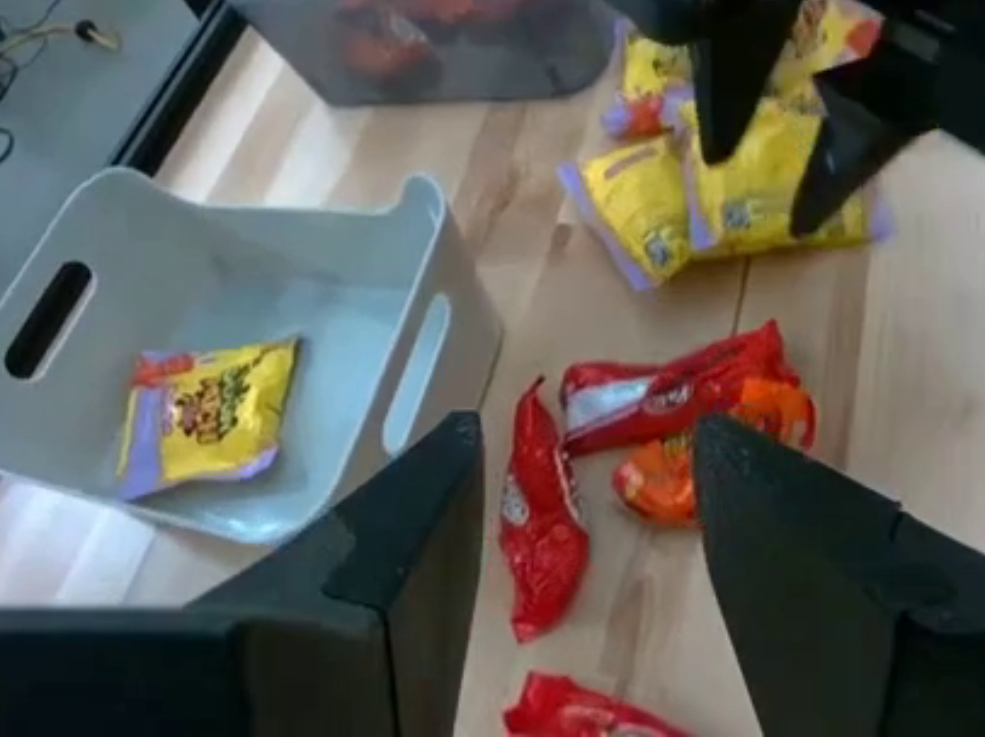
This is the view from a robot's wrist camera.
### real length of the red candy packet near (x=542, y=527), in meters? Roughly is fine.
0.08m

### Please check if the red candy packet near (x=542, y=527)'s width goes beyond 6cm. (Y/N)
N

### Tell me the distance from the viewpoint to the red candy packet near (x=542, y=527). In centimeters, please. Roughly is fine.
27cm

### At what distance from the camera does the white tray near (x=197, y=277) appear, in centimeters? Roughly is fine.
39cm

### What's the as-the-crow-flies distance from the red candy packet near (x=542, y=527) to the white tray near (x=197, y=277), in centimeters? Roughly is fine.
23cm

